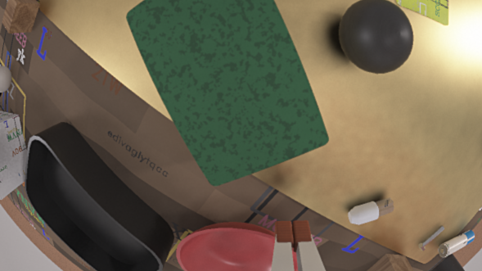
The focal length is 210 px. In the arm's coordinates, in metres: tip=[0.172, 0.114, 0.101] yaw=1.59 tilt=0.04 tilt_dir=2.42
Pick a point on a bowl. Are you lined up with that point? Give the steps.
Bowl: at (230, 256)
Going straight down, the gripper lands at: (286, 197)
Offset right in the picture ~ -0.045 m
Offset up in the picture ~ -0.069 m
Picture right, in the arm's axes = (cos(yaw), sin(yaw)) = (cos(1.59), sin(1.59)) = (-0.019, 1.000)
Picture up, in the arm's axes = (-sin(yaw), cos(yaw)) = (-1.000, -0.019)
Move = offset right * picture right + offset up * picture up = -0.045 * (-0.019, 1.000) + (-0.069) * (-1.000, -0.019) = (0.070, -0.044) m
Target = tip + move = (0.172, 0.114) + (0.070, -0.044) = (0.242, 0.070) m
Distance to move = sqrt(0.070**2 + (-0.044)**2) = 0.083 m
Lined up (within 0.02 m)? 0.083 >= 0.02, so no
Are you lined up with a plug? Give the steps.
Plug: at (371, 211)
Going straight down, the gripper lands at: (286, 197)
Offset right in the picture ~ 0.065 m
Offset up in the picture ~ -0.007 m
Picture right, in the arm's axes = (cos(yaw), sin(yaw)) = (cos(1.59), sin(1.59)) = (-0.019, 1.000)
Picture up, in the arm's axes = (-sin(yaw), cos(yaw)) = (-1.000, -0.019)
Move = offset right * picture right + offset up * picture up = 0.065 * (-0.019, 1.000) + (-0.007) * (-1.000, -0.019) = (0.006, 0.065) m
Target = tip + move = (0.172, 0.114) + (0.006, 0.065) = (0.178, 0.179) m
Distance to move = sqrt(0.006**2 + 0.065**2) = 0.065 m
Lined up (within 0.02 m)? 0.065 >= 0.02, so no
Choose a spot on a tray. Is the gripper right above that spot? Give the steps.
Tray: at (86, 216)
Going straight down, the gripper lands at: (286, 197)
Offset right in the picture ~ -0.210 m
Offset up in the picture ~ -0.052 m
Picture right, in the arm's axes = (cos(yaw), sin(yaw)) = (cos(1.59), sin(1.59)) = (-0.019, 1.000)
Picture up, in the arm's axes = (-sin(yaw), cos(yaw)) = (-1.000, -0.019)
Move = offset right * picture right + offset up * picture up = -0.210 * (-0.019, 1.000) + (-0.052) * (-1.000, -0.019) = (0.056, -0.209) m
Target = tip + move = (0.172, 0.114) + (0.056, -0.209) = (0.228, -0.095) m
Distance to move = sqrt(0.056**2 + (-0.209)**2) = 0.216 m
Lined up (within 0.02 m)? 0.216 >= 0.02, so no
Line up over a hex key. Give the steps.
Hex key: at (430, 237)
Going straight down, the gripper lands at: (286, 197)
Offset right in the picture ~ 0.186 m
Offset up in the picture ~ -0.084 m
Picture right, in the arm's axes = (cos(yaw), sin(yaw)) = (cos(1.59), sin(1.59)) = (-0.019, 1.000)
Picture up, in the arm's axes = (-sin(yaw), cos(yaw)) = (-1.000, -0.019)
Move = offset right * picture right + offset up * picture up = 0.186 * (-0.019, 1.000) + (-0.084) * (-1.000, -0.019) = (0.080, 0.188) m
Target = tip + move = (0.172, 0.114) + (0.080, 0.188) = (0.252, 0.302) m
Distance to move = sqrt(0.080**2 + 0.188**2) = 0.204 m
Lined up before moving (within 0.02 m)? 0.204 >= 0.02, so no
